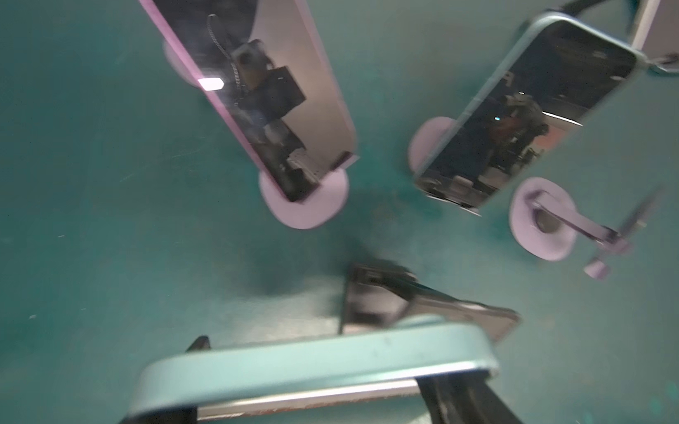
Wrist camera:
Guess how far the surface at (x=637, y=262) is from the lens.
Approximately 36.2 centimeters
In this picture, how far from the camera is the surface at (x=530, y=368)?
Approximately 31.6 centimeters
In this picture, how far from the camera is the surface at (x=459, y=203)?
Approximately 27.7 centimeters
